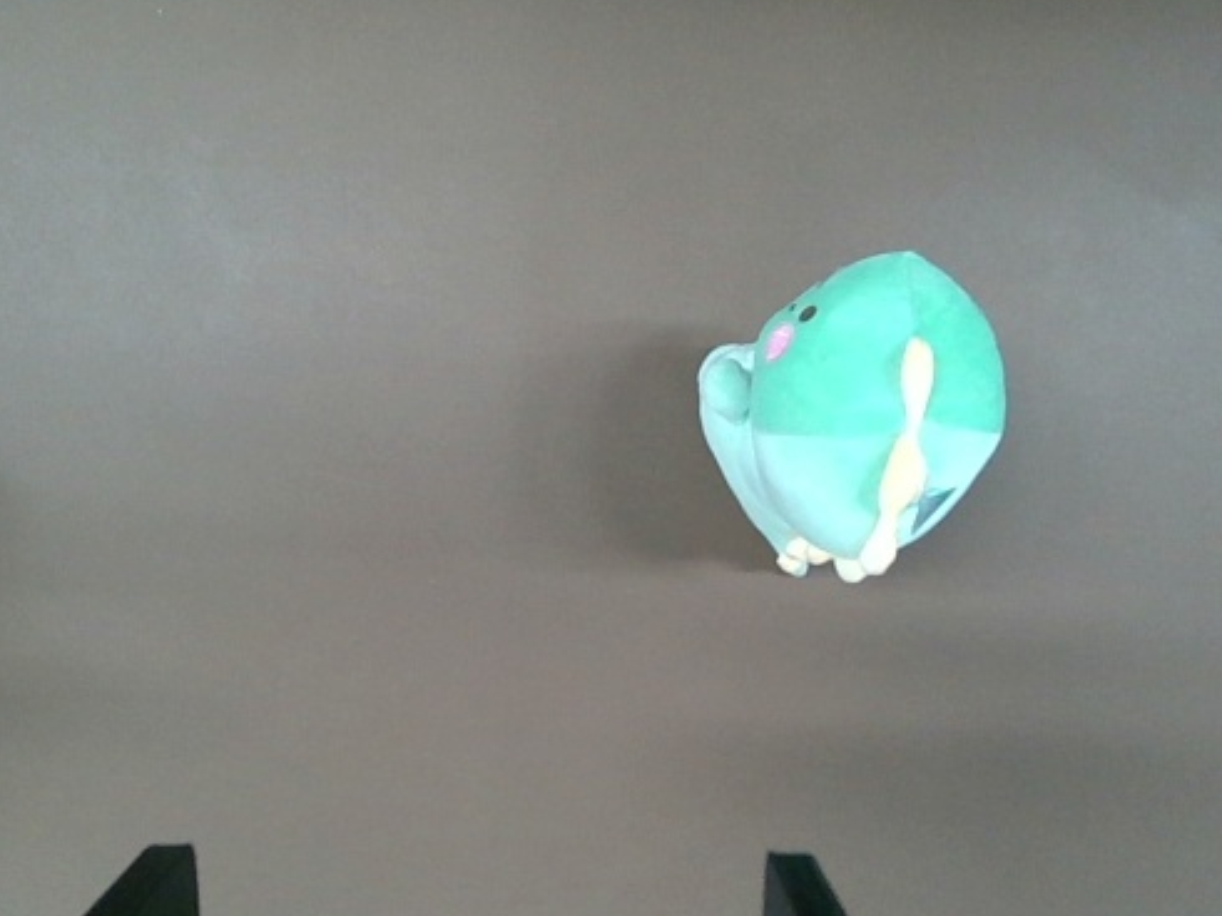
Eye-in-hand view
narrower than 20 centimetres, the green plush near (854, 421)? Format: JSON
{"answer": true}
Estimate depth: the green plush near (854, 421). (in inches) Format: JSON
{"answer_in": 15.1}
